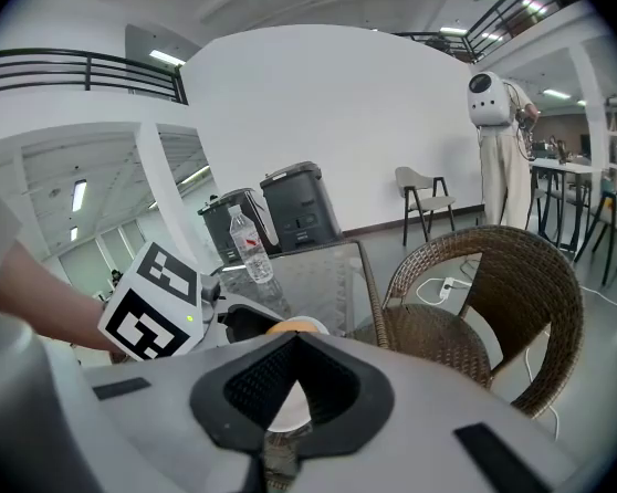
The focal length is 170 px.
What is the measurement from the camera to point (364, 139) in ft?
5.53

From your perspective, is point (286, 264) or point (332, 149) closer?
point (286, 264)

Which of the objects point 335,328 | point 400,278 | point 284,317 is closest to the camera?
point 335,328

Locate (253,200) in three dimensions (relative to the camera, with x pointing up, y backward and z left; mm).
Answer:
(521, -1792, 616)

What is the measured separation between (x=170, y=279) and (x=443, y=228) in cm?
228.2

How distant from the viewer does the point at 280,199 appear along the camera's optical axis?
144.3cm

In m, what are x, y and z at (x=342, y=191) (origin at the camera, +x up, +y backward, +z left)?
(0.675, -1.995, -0.419)

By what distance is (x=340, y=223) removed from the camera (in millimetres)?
2179

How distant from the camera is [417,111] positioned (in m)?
1.42

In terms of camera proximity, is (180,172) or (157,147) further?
(180,172)

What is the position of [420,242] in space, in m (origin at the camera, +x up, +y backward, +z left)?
(0.041, -1.541, -1.148)

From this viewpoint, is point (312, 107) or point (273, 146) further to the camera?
point (273, 146)

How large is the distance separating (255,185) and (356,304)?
2.18 metres

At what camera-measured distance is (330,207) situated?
1.57 m

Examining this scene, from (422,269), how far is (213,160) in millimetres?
2649

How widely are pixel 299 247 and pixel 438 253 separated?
1271 millimetres

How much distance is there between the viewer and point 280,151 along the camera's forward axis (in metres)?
1.88

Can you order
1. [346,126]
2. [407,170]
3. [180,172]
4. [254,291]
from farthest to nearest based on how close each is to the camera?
[180,172]
[346,126]
[407,170]
[254,291]

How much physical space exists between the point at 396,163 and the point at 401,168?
35.1 cm

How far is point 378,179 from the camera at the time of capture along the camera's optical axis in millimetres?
1853

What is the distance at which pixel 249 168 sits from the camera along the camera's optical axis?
201.9 cm

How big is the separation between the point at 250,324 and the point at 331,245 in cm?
40.7

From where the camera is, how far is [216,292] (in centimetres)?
15.0
